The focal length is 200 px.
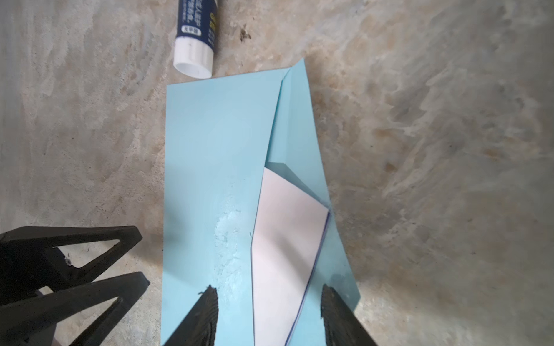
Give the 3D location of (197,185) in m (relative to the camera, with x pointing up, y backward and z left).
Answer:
(-0.010, -0.157, 0.065)

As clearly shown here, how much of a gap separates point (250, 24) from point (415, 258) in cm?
16.7

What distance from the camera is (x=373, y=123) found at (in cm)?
11.2

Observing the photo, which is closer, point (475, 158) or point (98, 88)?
point (475, 158)

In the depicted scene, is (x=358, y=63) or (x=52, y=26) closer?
(x=358, y=63)

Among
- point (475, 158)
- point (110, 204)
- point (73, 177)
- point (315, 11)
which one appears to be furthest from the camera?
point (73, 177)

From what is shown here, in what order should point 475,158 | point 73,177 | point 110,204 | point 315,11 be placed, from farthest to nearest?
point 73,177
point 110,204
point 315,11
point 475,158

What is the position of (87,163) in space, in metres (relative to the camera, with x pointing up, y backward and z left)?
(0.010, -0.218, 0.216)

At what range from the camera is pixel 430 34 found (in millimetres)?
103

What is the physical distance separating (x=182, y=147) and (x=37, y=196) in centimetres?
29.0

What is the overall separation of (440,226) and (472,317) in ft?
0.138

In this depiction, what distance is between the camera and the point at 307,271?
119 millimetres

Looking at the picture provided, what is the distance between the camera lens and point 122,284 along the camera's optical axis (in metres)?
0.118

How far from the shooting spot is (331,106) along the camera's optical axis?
0.393 ft

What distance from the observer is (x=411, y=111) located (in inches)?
4.16

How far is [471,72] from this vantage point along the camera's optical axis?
0.098 metres

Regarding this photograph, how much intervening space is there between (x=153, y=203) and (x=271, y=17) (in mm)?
169

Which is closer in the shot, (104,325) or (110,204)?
(104,325)

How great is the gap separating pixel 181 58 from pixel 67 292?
147 millimetres

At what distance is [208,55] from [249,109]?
0.137 feet

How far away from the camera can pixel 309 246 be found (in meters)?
0.118

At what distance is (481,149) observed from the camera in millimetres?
96

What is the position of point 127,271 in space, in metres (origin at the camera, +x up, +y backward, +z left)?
(-0.096, -0.194, 0.156)
